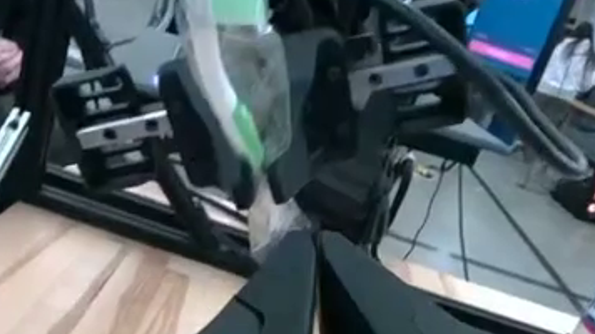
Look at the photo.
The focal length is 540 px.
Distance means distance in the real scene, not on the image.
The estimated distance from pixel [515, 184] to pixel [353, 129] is 518 centimetres.
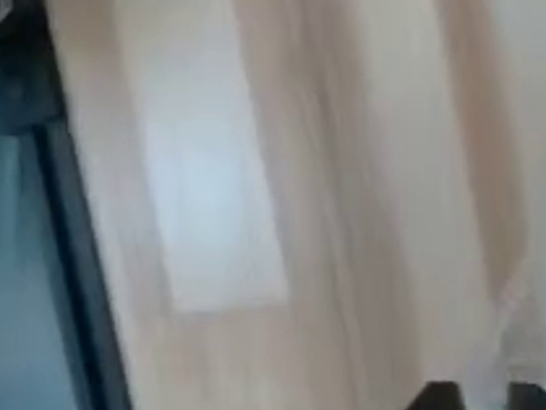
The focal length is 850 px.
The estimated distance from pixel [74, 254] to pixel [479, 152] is 11 centimetres.
